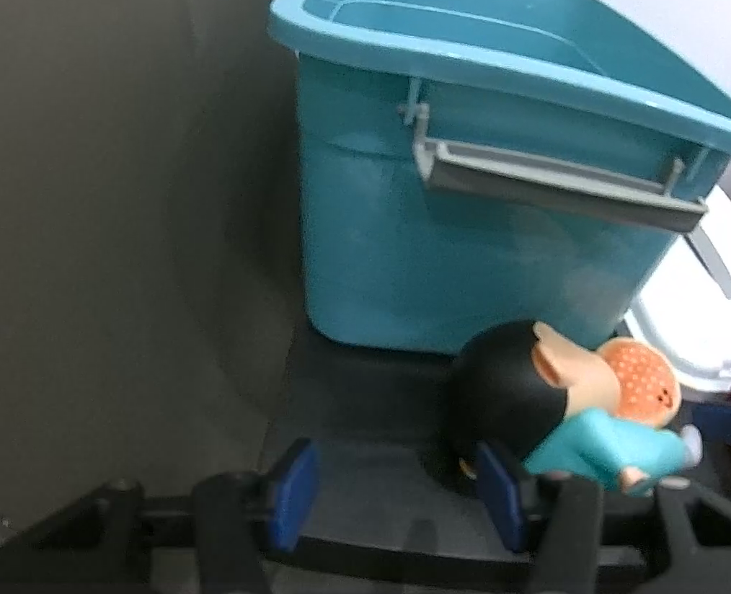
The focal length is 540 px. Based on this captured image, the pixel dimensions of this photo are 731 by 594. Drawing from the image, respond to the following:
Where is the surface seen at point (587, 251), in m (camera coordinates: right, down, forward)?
(0.079, -0.017, 0.179)

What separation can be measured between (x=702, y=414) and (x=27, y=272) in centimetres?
23.2

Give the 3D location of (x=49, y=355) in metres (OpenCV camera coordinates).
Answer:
(-0.079, 0.014, 0.116)

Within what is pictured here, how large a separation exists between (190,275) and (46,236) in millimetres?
79

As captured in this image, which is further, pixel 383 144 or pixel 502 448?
pixel 383 144

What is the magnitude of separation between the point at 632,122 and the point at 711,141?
2.6 centimetres

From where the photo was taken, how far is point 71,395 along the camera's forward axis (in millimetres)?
122

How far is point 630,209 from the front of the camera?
0.420ft

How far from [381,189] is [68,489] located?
0.125 metres

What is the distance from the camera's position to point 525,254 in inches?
7.08

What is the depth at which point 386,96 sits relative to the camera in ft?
0.455

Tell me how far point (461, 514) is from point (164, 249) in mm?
143

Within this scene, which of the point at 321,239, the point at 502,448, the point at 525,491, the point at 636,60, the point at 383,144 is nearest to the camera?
the point at 525,491

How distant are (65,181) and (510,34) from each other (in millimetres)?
311

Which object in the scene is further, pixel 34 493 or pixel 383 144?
pixel 383 144

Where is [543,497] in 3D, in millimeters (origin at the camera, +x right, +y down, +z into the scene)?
(34, 39, 93)

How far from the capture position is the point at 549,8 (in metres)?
0.310

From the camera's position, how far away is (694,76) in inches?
7.23

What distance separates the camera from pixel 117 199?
0.489ft

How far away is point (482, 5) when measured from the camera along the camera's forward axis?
31.8 cm

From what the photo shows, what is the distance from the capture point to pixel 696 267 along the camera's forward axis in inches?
11.08

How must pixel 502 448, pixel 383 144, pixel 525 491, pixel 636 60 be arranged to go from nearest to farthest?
pixel 525 491, pixel 502 448, pixel 383 144, pixel 636 60

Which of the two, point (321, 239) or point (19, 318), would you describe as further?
point (321, 239)
